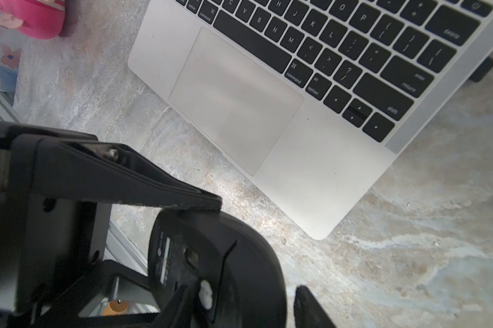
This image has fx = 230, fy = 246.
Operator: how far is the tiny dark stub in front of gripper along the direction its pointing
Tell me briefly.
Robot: Approx. 0.11 m.
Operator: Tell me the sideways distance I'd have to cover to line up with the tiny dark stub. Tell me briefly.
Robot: 0.16 m right, roughly.
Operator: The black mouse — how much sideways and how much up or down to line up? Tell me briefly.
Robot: 0.00 m left and 0.02 m up.
